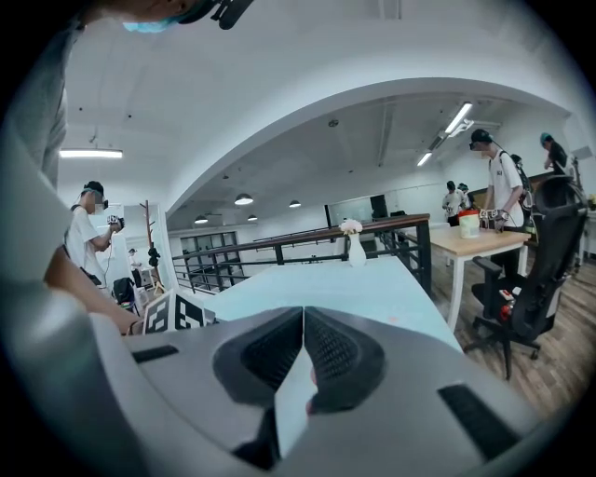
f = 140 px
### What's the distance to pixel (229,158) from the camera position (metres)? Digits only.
1.600

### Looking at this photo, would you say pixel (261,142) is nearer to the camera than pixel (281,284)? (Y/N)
N.

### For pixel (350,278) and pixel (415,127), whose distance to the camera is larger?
pixel (415,127)

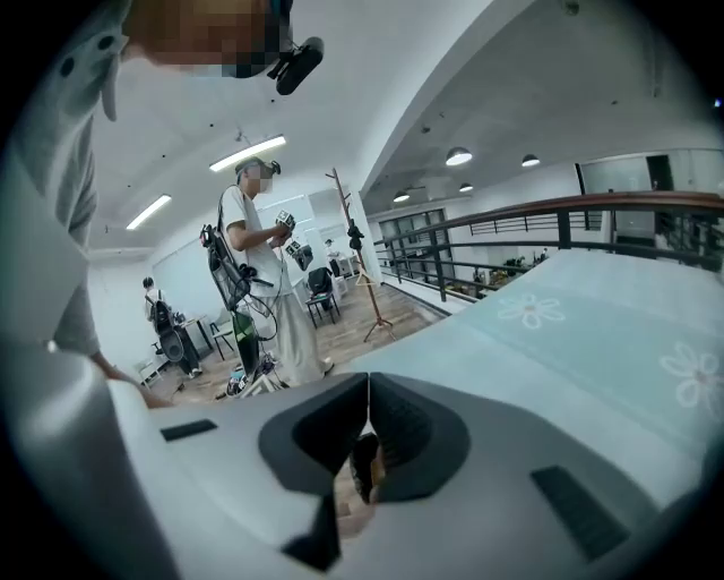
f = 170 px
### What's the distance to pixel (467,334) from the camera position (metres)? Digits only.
0.310

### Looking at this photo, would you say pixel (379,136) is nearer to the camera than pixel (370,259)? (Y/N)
Y.

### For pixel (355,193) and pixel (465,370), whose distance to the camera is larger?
pixel (355,193)

